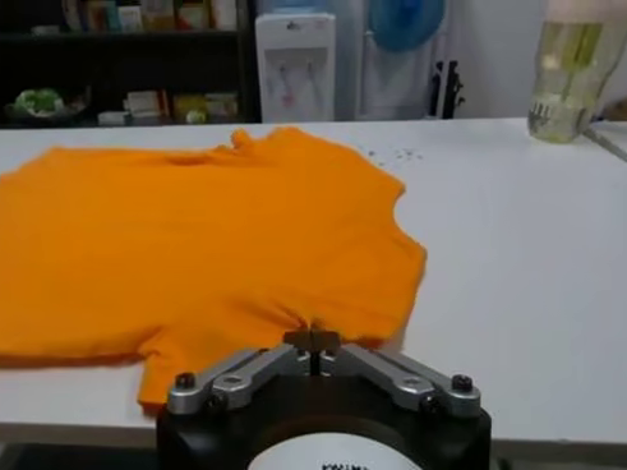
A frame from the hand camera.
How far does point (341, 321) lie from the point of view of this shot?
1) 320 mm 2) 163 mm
1
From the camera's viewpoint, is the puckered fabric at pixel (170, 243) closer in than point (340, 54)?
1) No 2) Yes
2
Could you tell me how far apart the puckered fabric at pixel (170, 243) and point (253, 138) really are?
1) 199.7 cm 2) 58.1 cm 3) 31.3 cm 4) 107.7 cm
3
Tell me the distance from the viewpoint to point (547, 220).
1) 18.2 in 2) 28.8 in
1
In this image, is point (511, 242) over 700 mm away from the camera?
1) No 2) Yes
1
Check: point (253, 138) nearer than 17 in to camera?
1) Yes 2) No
2
